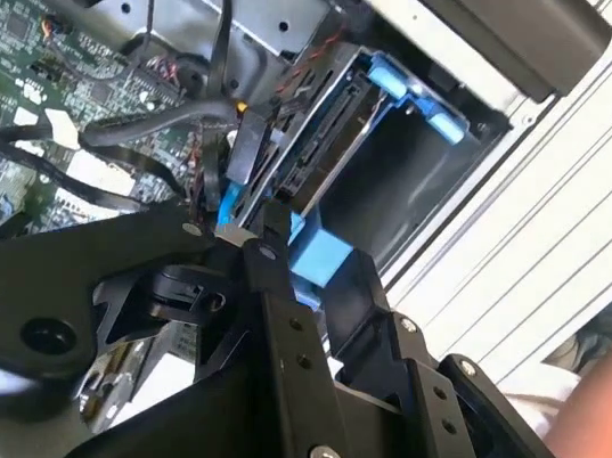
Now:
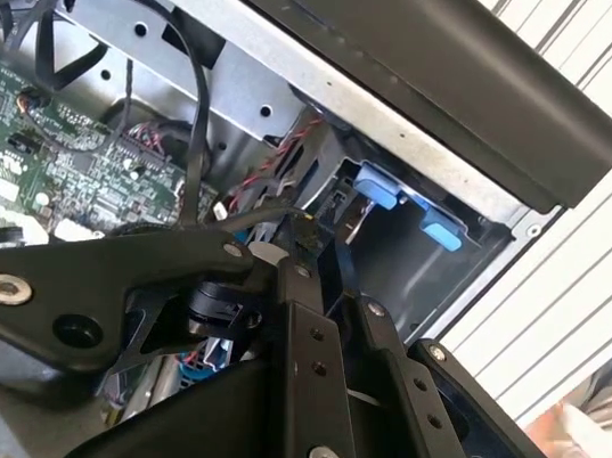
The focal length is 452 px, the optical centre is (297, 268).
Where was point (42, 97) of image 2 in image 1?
[65, 24]
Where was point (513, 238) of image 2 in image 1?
[510, 127]
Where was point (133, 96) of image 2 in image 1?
[153, 31]
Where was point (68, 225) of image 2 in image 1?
[84, 156]
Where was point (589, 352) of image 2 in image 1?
[576, 308]
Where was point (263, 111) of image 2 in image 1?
[282, 25]
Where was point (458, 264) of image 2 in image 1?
[459, 166]
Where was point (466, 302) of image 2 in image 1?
[467, 193]
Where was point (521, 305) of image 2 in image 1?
[513, 257]
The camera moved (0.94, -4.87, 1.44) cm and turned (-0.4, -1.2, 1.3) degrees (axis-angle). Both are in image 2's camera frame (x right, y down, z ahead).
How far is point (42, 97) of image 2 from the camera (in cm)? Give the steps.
In image 1: (65, 24)
Lens distortion: small
With the camera's turn undone = (65, 24) rotated by (0.4, 1.2, -1.3) degrees = (71, 28)
Disparity in y = 28 - 97 = -69 px
Pixels from centre = 28 - 268 = -240 px
Depth = (focal length * move down - pixels from centre * move ahead) / disparity = (452 * (-4.87) - (-240) * 1.44) / (-69) = (-2201.24 - (-345.6)) / (-69) = -1855.64 / (-69) = 26.9 cm
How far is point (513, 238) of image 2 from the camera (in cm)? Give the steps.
In image 1: (510, 127)
Lens distortion: small
With the camera's turn undone = (510, 127) rotated by (0.4, 1.2, -1.3) degrees = (519, 117)
Disparity in y = 117 - 238 = -121 px
Pixels from centre = 117 - 268 = -151 px
Depth = (focal length * move down - pixels from centre * move ahead) / disparity = (452 * (-4.87) - (-151) * 1.44) / (-121) = (-2201.24 - (-217.44)) / (-121) = -1983.8 / (-121) = 16.4 cm
